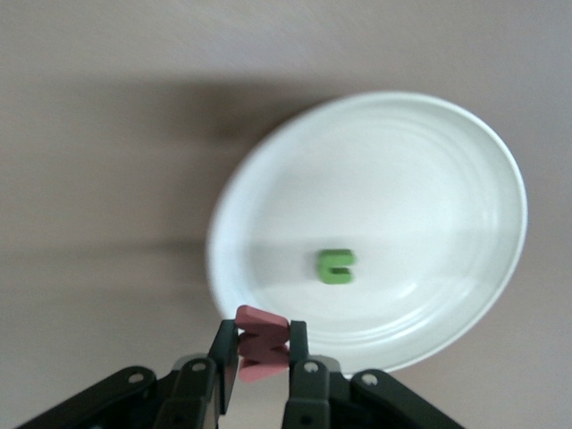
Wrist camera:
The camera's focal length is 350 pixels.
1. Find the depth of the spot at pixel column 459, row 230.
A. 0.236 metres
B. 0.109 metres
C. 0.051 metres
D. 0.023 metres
A
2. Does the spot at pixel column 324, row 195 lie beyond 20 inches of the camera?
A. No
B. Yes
A
